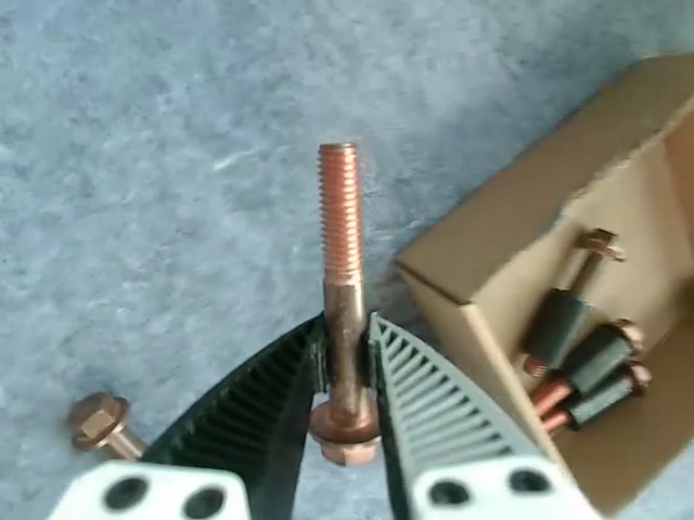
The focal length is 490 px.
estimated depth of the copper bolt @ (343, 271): 11.9 cm
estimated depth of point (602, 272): 24.0 cm
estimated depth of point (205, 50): 15.7 cm
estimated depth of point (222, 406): 9.7 cm
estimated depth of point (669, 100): 19.0 cm
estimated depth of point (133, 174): 15.7 cm
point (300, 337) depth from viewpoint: 12.3 cm
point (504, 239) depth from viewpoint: 17.6 cm
